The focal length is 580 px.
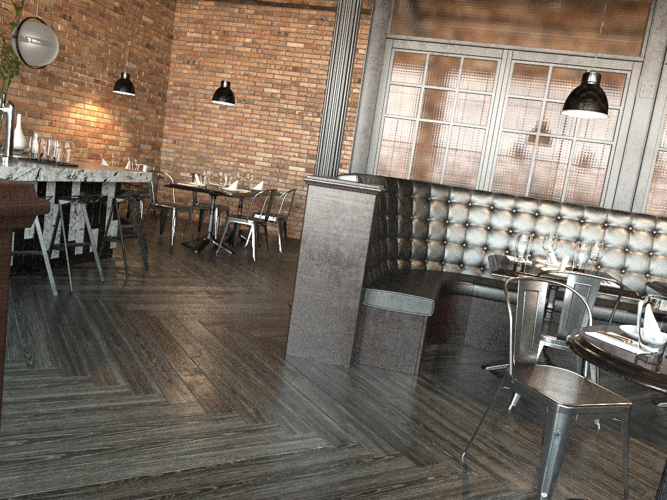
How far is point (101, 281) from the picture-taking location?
15.9 ft

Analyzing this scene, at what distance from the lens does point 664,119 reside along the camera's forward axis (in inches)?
192

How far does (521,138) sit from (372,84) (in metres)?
1.46

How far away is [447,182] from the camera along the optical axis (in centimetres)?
538

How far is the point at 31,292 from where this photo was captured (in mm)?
4253

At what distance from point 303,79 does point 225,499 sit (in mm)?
7743

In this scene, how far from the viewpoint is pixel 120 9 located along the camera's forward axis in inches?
317

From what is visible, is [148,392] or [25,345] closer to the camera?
[148,392]

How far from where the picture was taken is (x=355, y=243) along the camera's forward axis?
11.5ft

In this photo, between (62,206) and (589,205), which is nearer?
(62,206)

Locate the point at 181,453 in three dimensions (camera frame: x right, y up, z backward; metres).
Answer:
(-0.62, -0.83, -2.34)

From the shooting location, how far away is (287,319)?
4.53 metres

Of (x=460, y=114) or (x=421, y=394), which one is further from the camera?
(x=460, y=114)

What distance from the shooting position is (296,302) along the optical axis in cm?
365

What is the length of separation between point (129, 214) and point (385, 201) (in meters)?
5.53

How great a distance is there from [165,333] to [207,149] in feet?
20.3

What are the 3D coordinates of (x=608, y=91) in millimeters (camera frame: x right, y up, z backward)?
(2370, 1366, -4974)

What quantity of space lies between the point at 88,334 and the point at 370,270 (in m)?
1.83

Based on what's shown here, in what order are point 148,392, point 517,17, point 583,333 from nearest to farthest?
point 583,333 < point 148,392 < point 517,17

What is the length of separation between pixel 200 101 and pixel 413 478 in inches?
321

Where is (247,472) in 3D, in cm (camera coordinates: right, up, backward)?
(-34, -88, -227)

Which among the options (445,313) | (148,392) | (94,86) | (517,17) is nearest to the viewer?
(148,392)

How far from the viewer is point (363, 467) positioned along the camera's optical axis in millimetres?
2436
